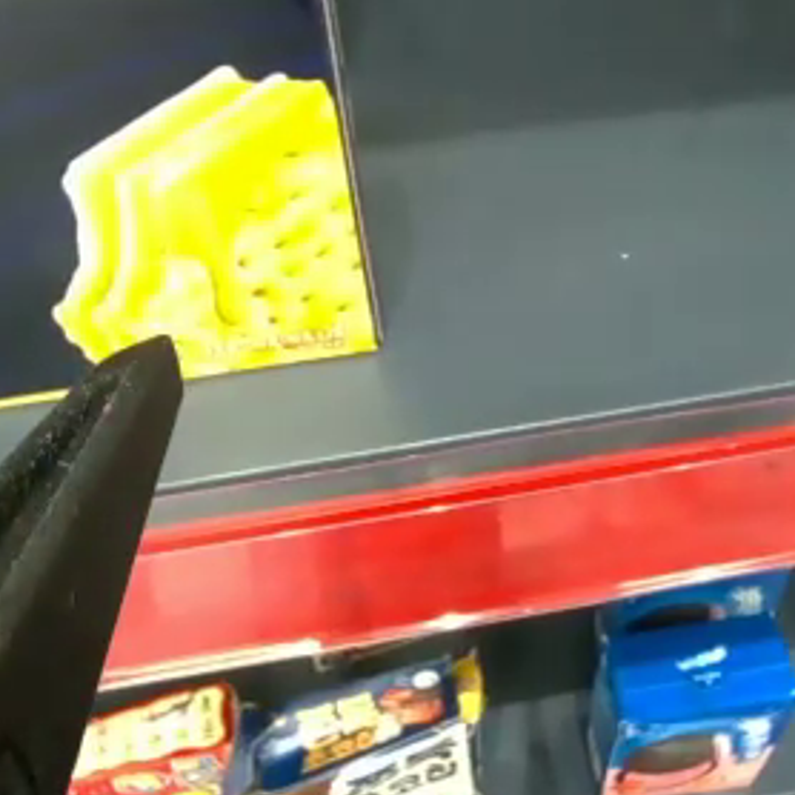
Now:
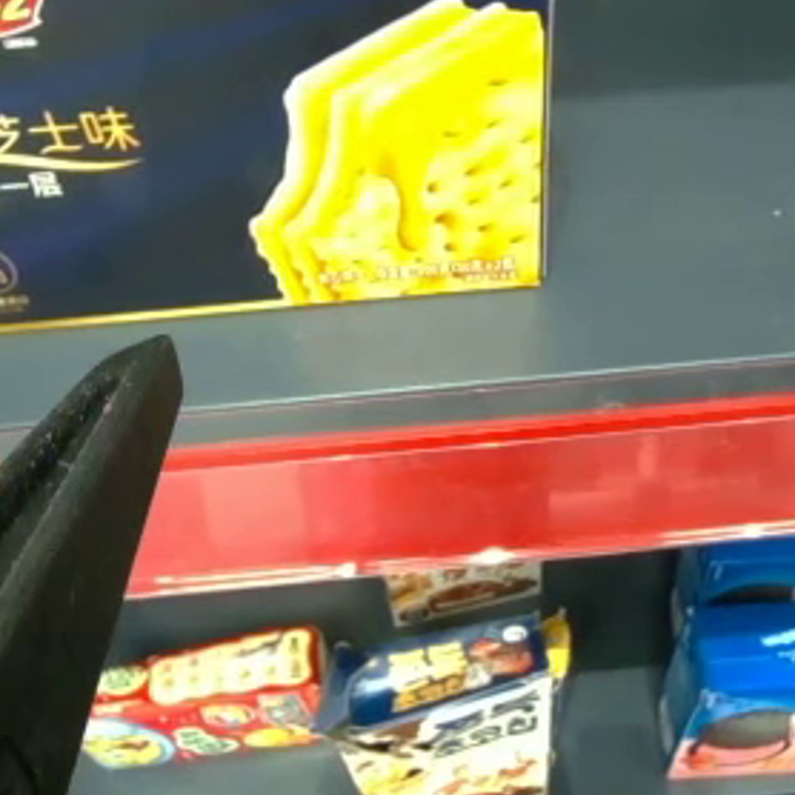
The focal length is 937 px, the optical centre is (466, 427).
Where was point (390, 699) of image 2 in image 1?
[300, 758]
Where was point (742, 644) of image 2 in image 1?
[658, 671]
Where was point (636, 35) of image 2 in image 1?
[484, 73]
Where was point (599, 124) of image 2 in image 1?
[443, 170]
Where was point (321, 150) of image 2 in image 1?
[115, 232]
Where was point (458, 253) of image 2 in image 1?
[284, 324]
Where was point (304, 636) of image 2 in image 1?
[216, 693]
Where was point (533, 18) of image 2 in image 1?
[318, 87]
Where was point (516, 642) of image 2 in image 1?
[427, 688]
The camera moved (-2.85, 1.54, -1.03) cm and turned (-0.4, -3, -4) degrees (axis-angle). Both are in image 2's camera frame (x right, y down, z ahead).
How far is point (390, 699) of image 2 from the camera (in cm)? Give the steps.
Same point in image 1: (300, 758)
Lens distortion: small
Corrected for the turn = (300, 758) rotated by (0.4, 3, 4) degrees = (328, 737)
Shift in x = 328 − 390 = -62 px
Pixels from centre = 328 − 466 = -138 px
Depth = (focal length × move right − pixels from centre × move ahead) / shift = (937 × (-2.85) − (-138) × (-1.03)) / (-62) = (-2670.45 − 142.14) / (-62) = -2812.59 / (-62) = 45.4 cm
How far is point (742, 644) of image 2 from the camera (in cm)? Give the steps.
Same point in image 1: (658, 671)
Lens distortion: small
Corrected for the turn = (658, 671) rotated by (0.4, 3, 4) degrees = (692, 681)
Shift in x = 692 − 742 = -50 px
Pixels from centre = 692 − 466 = 226 px
Depth = (focal length × move right − pixels from centre × move ahead) / shift = (937 × (-2.85) − 226 × (-1.03)) / (-50) = (-2670.45 − (-232.78)) / (-50) = -2437.67 / (-50) = 48.8 cm
